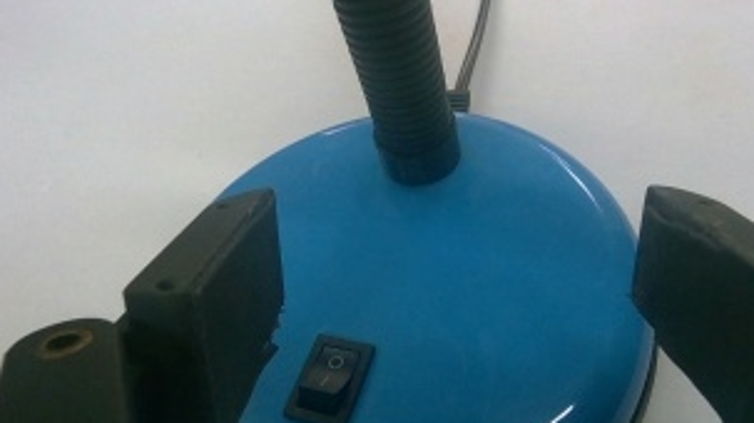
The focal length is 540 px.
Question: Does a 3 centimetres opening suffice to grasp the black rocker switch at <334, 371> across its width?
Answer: Yes.

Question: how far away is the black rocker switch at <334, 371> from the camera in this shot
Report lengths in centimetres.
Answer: 12 centimetres.

